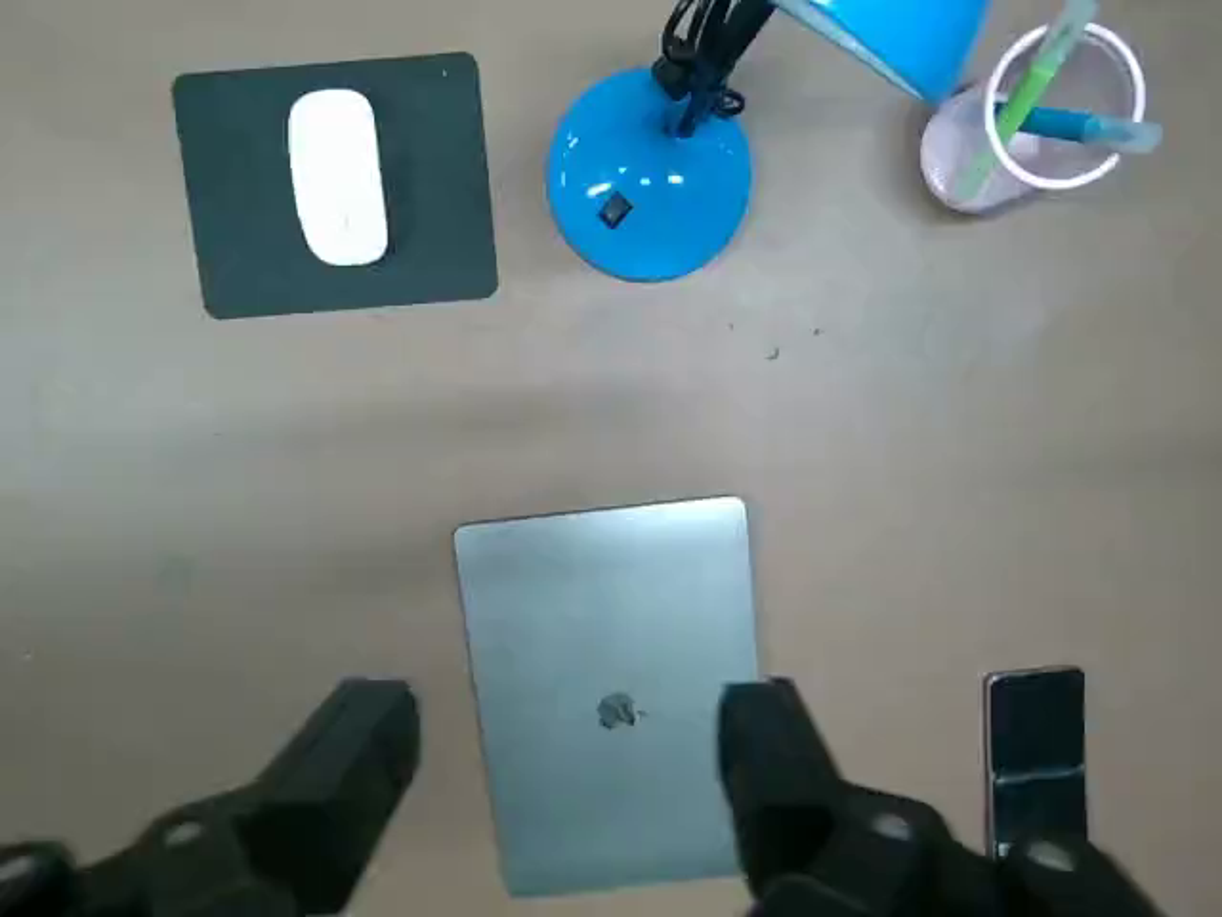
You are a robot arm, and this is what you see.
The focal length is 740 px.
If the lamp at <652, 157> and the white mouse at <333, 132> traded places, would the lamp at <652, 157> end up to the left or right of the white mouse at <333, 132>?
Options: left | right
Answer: left
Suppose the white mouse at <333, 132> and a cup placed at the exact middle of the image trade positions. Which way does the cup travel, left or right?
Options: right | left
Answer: left
